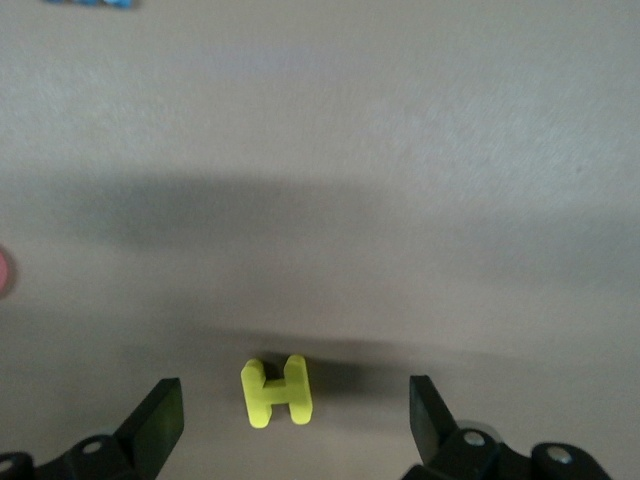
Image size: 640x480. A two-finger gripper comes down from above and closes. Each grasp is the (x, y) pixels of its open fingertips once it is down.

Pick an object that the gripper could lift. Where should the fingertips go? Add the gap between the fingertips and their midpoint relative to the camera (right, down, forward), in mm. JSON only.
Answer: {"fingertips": [[224, 392], [334, 385]], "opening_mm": 52, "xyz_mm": [-20, 70, 182]}

